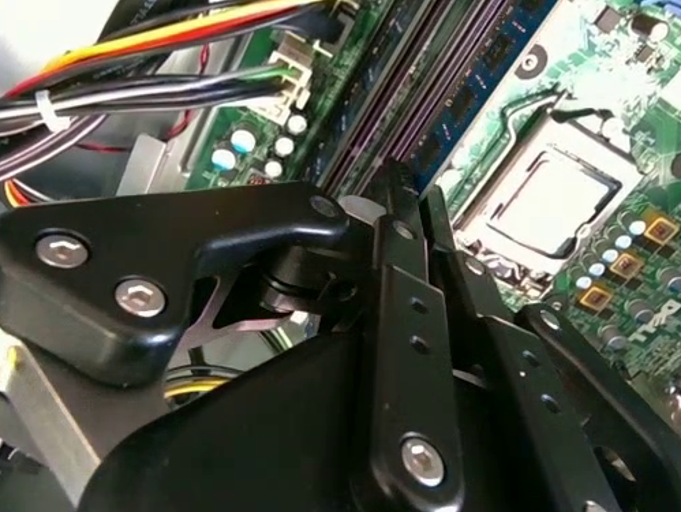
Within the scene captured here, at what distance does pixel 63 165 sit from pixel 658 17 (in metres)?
0.209

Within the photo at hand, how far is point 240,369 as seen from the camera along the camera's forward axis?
258 millimetres

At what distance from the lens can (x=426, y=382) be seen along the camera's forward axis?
0.079m

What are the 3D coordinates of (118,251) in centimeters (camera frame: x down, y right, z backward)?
(-0.1, -3.2, -8.0)

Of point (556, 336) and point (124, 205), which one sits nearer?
point (124, 205)

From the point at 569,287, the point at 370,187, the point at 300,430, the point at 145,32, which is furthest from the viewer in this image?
the point at 569,287

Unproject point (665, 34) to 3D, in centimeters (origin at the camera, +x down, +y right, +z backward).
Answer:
(-6.6, 9.7, -15.3)

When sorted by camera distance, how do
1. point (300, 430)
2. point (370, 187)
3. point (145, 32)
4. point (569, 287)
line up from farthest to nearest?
point (569, 287)
point (370, 187)
point (145, 32)
point (300, 430)

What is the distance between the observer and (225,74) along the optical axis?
0.132 meters

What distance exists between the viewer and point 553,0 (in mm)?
136

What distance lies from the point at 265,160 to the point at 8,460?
0.127 metres

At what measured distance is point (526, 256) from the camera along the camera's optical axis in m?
0.205

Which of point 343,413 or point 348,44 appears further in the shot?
point 348,44

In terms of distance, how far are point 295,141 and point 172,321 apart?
0.369ft

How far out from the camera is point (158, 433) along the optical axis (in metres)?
0.064

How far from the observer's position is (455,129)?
0.156 m

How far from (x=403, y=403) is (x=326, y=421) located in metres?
0.011

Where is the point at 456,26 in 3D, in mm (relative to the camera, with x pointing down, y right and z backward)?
(-69, 35, -158)

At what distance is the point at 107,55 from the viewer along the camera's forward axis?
0.385 feet

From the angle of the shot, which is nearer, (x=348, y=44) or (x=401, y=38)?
(x=401, y=38)

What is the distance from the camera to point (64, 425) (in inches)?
2.71

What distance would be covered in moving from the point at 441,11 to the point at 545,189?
73 millimetres

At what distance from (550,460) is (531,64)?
0.134 meters
